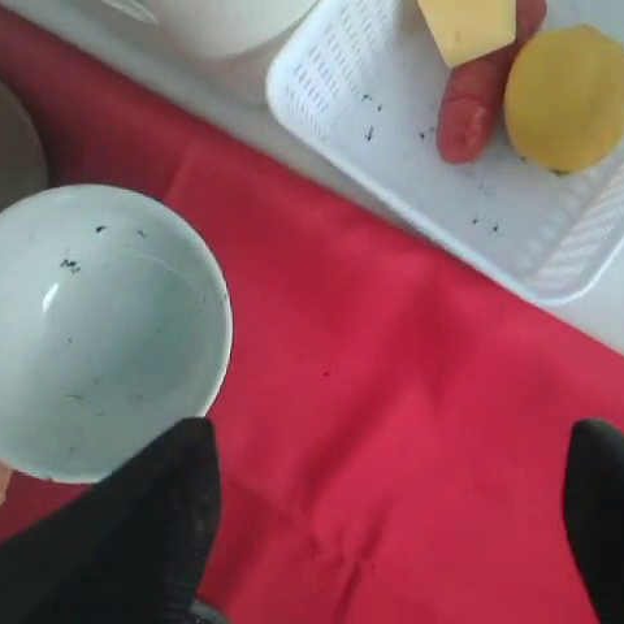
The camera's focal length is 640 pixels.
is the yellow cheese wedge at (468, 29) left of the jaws no
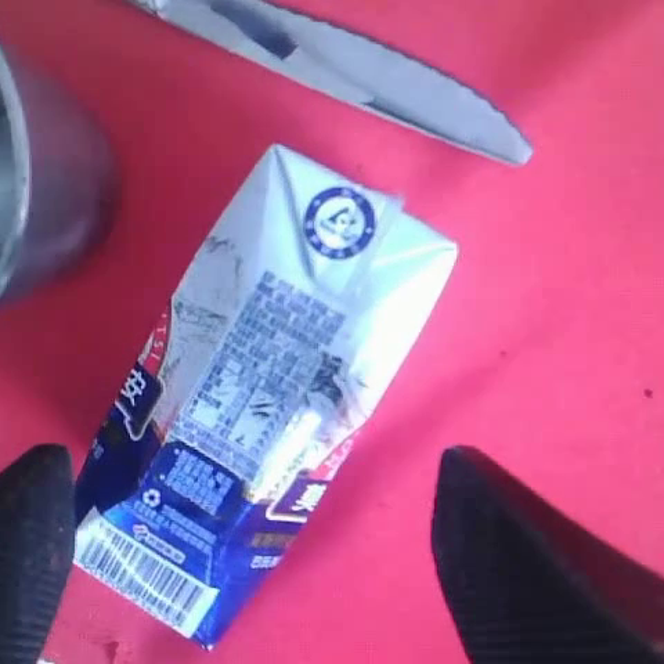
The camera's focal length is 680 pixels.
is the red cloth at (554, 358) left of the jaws no
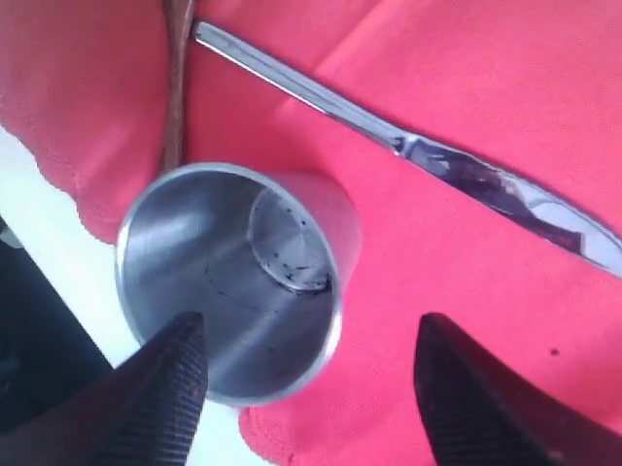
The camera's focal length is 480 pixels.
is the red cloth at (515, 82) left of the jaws no
